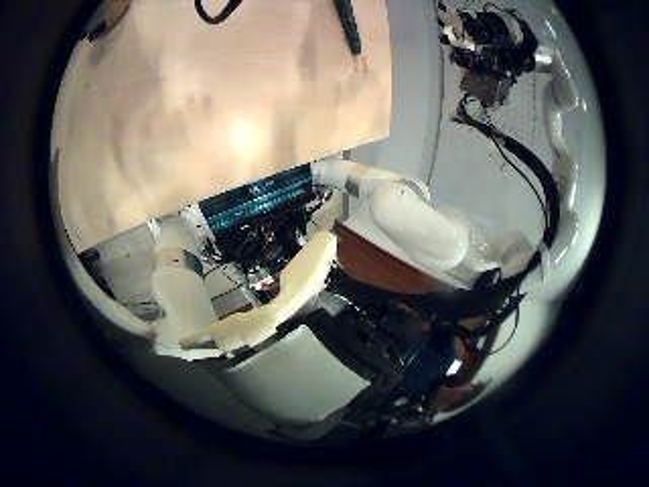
**Question:** How far is the spot at (x=372, y=169) from me, looking through this camera?
**Answer:** 388 mm

**Question:** camera distance: the spot at (x=329, y=72) less than the spot at (x=254, y=120)?
**Answer:** no

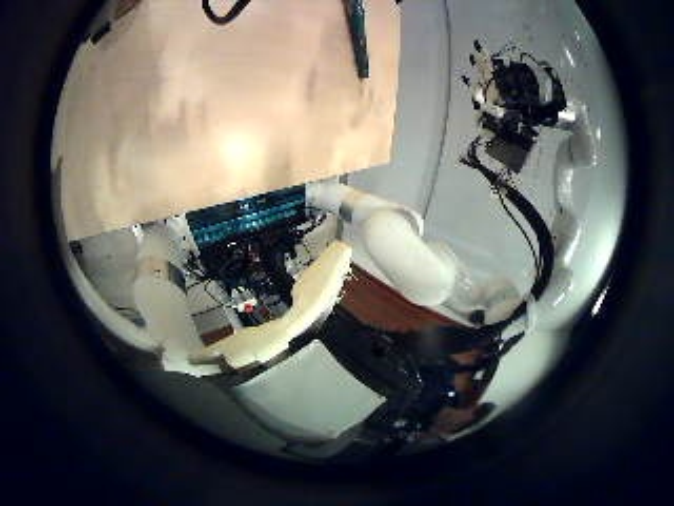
**Question:** How far is the spot at (x=270, y=76) from me, looking through this camera?
**Answer:** 271 mm

**Question:** camera distance: the spot at (x=232, y=89) less than the spot at (x=258, y=207)?
**Answer:** yes

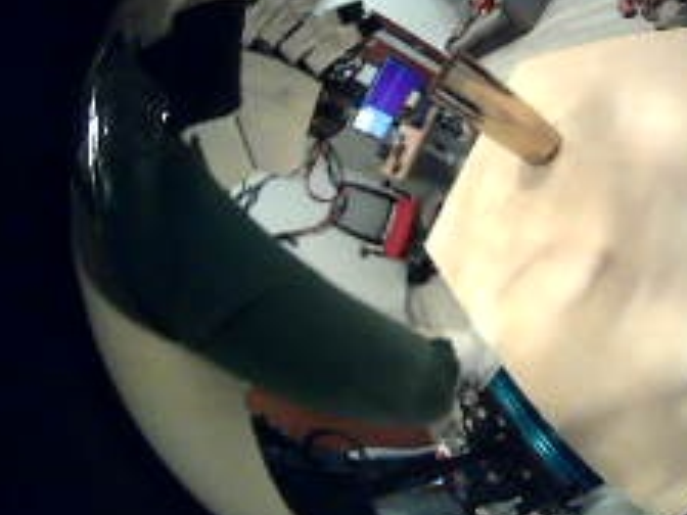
**Question:** How far is the spot at (x=280, y=185) from me, looking through this camera?
**Answer:** 2359 mm

**Question:** camera distance: the spot at (x=320, y=237) less than the spot at (x=621, y=22)?
**Answer:** no

